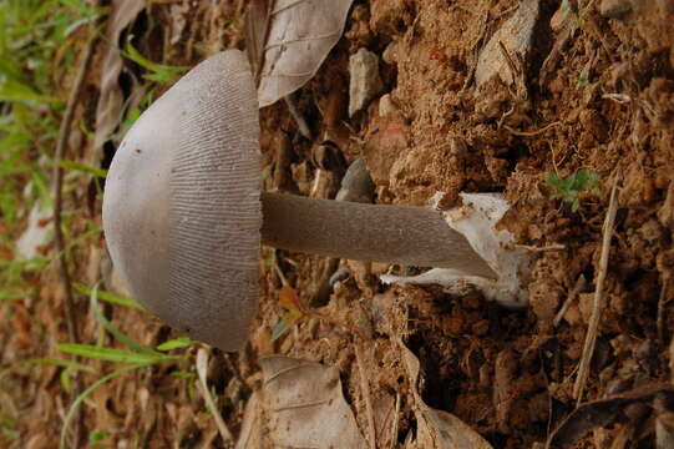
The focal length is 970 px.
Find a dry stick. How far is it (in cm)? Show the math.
Position in the image: (598, 301)
Opposite edges: (578, 403), (618, 173)
Apparent size = √((618 − 578)² + (403 − 173)²) = 233 px
Physical size ≈ 5.3 cm
Depth = focal length × physical size / apparent size = 970 × 5.3 / 233 = 22.1 cm
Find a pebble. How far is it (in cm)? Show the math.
Position in the image: (363, 80)
Opposite edges: (351, 116), (366, 49)
Apparent size = √((366 − 351)² + (116 − 49)²) = 69 px
Physical size ≈ 2.0 cm
Depth = focal length × physical size / apparent size = 970 × 2.0 / 69 = 28.1 cm
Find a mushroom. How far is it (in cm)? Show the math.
Position in the image: (227, 211)
Opposite edges: (107, 177), (492, 275)
Apparent size = √((492 − 107)² + (275 − 177)²) = 397 px
Physical size ≈ 9.1 cm
Depth = focal length × physical size / apparent size = 970 × 9.1 / 397 = 22.2 cm
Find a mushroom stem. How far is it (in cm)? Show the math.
Position in the image: (366, 233)
Opposite edges: (264, 216), (488, 266)
Apparent size = √((488 − 264)² + (266 − 216)²) = 230 px
Physical size ≈ 5.7 cm
Depth = focal length × physical size / apparent size = 970 × 5.7 / 230 = 24.0 cm
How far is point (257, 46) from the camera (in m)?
0.31
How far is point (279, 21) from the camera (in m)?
0.30
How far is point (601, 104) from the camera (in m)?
0.23
